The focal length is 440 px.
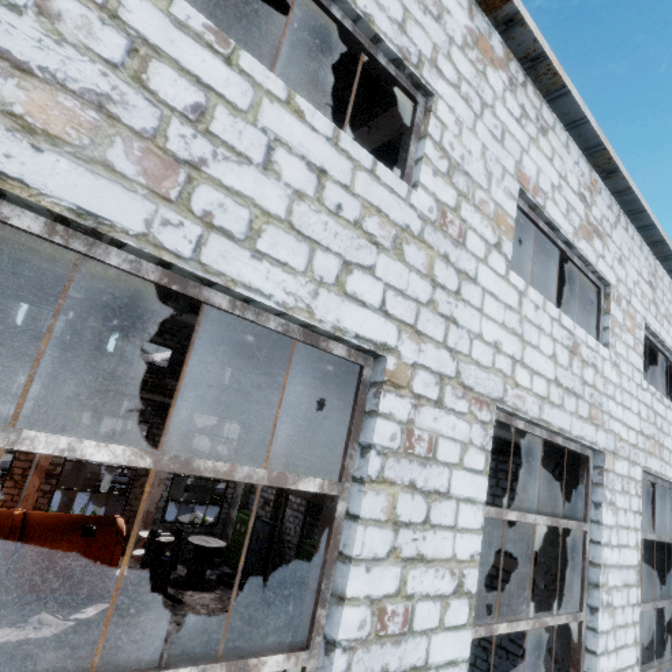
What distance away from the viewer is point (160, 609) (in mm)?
14000

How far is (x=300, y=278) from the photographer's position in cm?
288

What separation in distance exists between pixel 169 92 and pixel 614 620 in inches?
303

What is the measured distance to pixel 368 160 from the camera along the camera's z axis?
3.39m

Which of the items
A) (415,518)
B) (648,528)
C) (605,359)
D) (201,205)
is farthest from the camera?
(648,528)

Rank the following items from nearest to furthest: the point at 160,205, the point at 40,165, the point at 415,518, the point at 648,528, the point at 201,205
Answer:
the point at 40,165 < the point at 160,205 < the point at 201,205 < the point at 415,518 < the point at 648,528

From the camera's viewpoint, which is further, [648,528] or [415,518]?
[648,528]

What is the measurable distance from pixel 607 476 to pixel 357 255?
5200 mm

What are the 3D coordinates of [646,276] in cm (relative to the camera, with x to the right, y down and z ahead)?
(569, -110, 793)

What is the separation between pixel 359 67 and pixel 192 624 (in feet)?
50.2

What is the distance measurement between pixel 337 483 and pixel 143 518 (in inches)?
732

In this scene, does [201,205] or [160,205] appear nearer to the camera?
[160,205]

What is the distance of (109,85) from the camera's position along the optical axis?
2.20m

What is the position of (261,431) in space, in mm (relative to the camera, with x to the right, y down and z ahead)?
(-3778, 4808, 22056)

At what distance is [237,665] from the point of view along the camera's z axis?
256 centimetres

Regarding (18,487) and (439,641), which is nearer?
(439,641)

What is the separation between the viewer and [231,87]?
2649 millimetres

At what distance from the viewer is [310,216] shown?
9.75 ft

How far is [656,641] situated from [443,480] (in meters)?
8.78

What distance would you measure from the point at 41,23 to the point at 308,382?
19244mm

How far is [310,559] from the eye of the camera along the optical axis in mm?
16259

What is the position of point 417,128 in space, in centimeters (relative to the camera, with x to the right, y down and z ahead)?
(75, -190, 398)

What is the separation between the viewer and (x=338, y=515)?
3122mm
